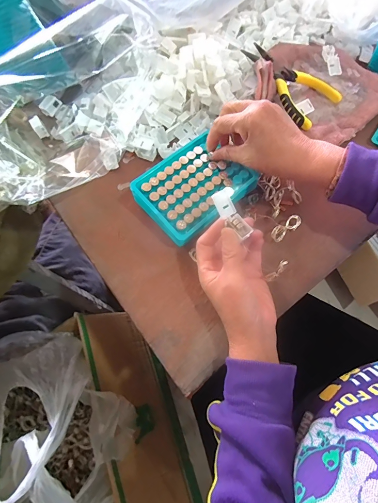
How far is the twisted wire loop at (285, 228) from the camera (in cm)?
37.4
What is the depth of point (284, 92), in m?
0.433
